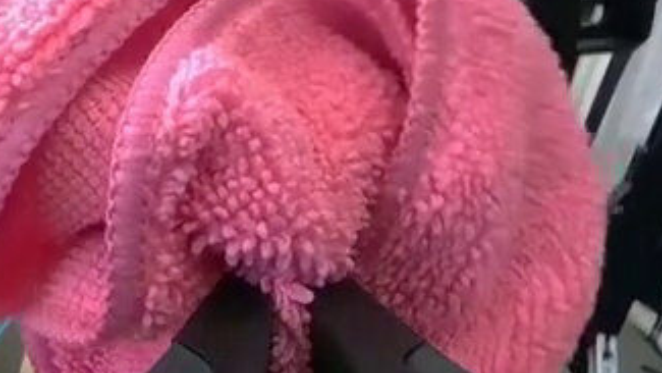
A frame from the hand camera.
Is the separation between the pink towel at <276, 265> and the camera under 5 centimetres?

no

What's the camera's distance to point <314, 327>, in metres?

0.08 metres

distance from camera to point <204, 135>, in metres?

0.09 metres

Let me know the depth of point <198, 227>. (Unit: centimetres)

9 centimetres

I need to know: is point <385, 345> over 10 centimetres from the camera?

no

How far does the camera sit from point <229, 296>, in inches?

3 inches

